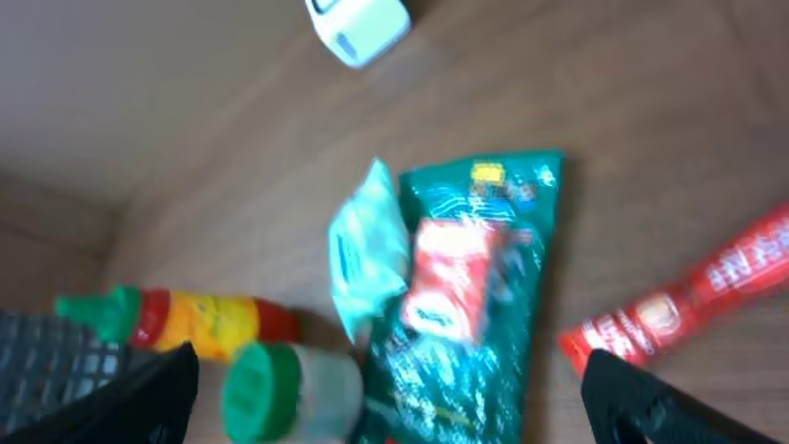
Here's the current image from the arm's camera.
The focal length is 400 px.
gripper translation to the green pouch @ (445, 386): right: 3.3 centimeters / down: 12.1 centimeters / forward: 10.7 centimeters
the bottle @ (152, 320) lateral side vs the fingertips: left
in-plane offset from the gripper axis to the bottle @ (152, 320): left: 17.2 centimeters / down: 11.2 centimeters
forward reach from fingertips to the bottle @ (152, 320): 15.6 centimeters
